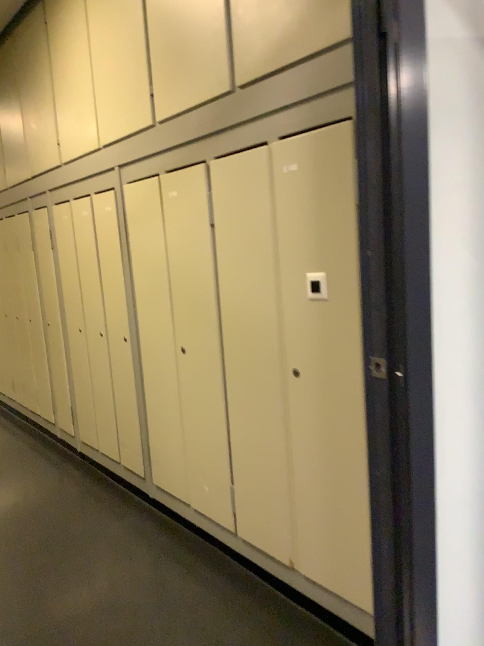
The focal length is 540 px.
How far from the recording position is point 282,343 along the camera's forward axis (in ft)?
6.36

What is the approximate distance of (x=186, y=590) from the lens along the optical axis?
2.26 meters

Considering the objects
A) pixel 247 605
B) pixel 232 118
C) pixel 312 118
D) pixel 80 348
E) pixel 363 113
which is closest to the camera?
pixel 363 113

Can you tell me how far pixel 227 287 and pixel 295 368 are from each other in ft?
1.50

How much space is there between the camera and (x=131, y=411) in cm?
300

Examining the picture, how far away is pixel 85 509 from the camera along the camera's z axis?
3039 millimetres

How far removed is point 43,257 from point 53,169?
0.68 metres

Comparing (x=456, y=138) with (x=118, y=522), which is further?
(x=118, y=522)

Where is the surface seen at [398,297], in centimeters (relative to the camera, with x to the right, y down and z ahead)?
(39, -4, 132)

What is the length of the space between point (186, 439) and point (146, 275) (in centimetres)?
83

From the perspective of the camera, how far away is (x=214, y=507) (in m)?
2.46

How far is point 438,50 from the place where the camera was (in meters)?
1.36

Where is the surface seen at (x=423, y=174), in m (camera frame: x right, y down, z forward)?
(0.42, -0.32, 1.23)

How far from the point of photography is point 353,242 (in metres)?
1.62

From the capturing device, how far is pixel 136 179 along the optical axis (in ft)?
8.63

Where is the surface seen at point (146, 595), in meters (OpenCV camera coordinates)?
(-0.40, 1.17, 2.24)

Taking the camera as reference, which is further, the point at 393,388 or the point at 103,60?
the point at 103,60

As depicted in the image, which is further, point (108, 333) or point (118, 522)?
point (108, 333)

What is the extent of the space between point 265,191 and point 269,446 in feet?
3.16

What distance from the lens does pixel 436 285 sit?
4.63 feet

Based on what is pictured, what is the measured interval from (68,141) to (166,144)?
44.0 inches

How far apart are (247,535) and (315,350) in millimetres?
959

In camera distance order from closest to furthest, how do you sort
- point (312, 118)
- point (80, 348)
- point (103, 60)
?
point (312, 118) → point (103, 60) → point (80, 348)
